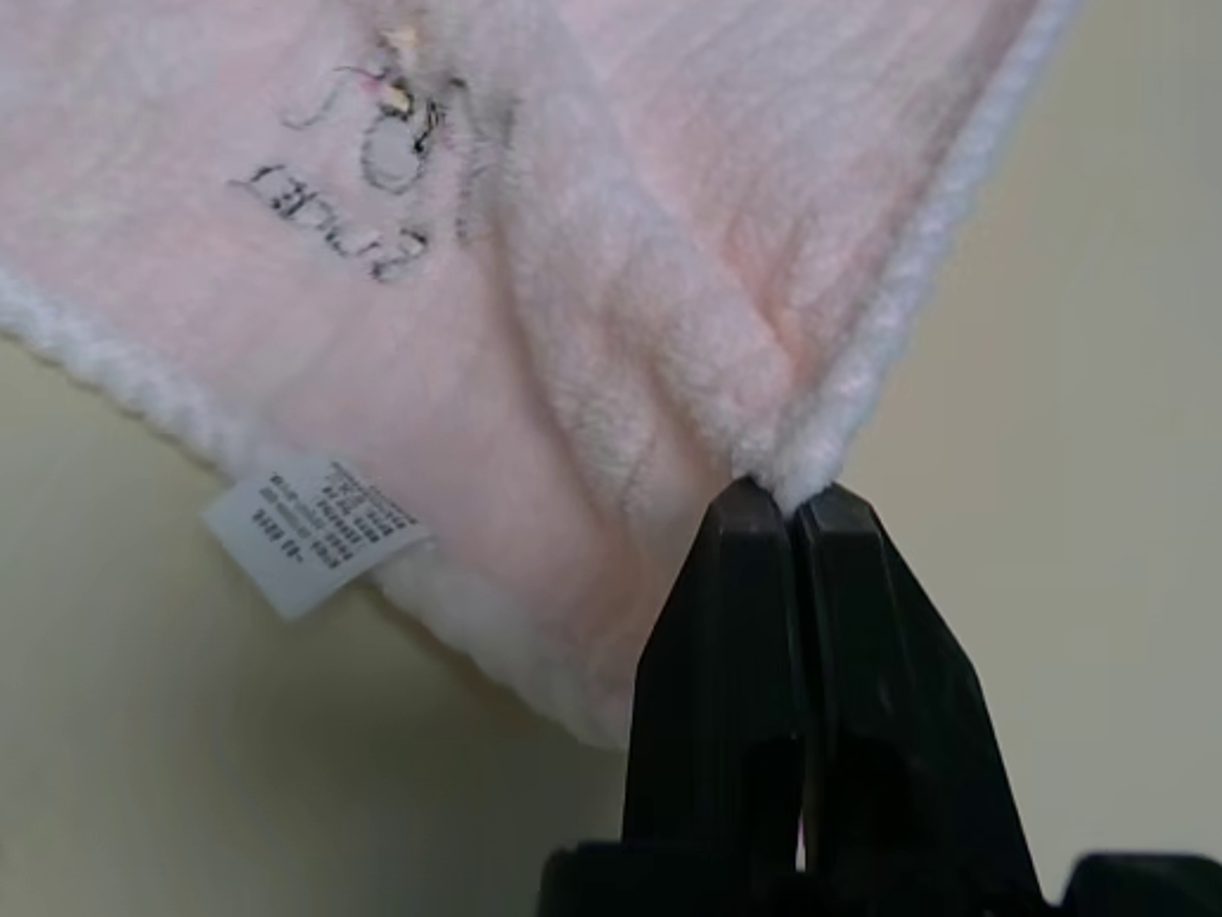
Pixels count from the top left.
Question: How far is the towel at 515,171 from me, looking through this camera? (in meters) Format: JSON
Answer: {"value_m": 0.176}

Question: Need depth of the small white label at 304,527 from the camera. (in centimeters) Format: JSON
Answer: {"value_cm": 15.7}

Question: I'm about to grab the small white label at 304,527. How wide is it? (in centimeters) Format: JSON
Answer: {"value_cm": 2.4}

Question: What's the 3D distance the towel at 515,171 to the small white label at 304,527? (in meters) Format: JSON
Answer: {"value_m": 0.074}

